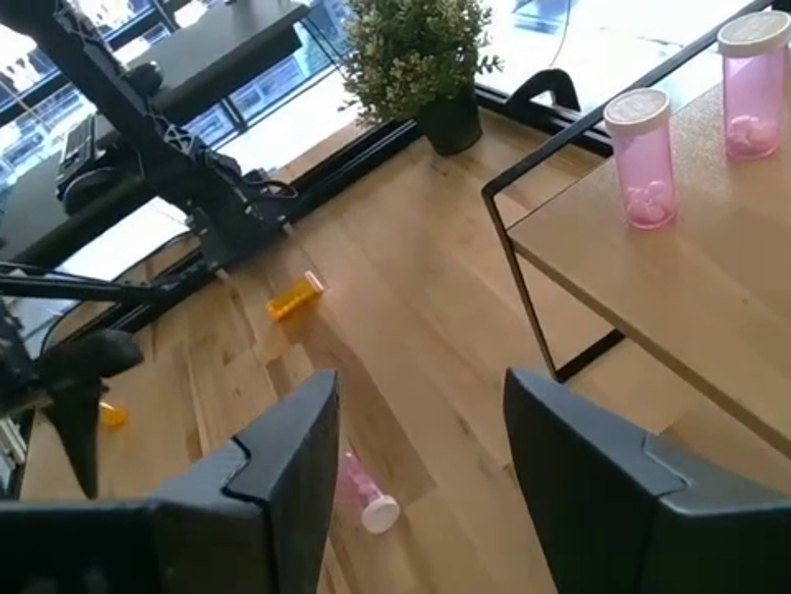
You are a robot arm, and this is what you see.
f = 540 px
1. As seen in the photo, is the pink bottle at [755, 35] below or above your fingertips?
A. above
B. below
A
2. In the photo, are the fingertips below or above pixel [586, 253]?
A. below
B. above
A
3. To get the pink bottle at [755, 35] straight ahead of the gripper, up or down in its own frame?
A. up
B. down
A
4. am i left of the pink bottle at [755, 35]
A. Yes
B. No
A
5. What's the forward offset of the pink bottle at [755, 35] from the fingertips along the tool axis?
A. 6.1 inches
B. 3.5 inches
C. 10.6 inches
A
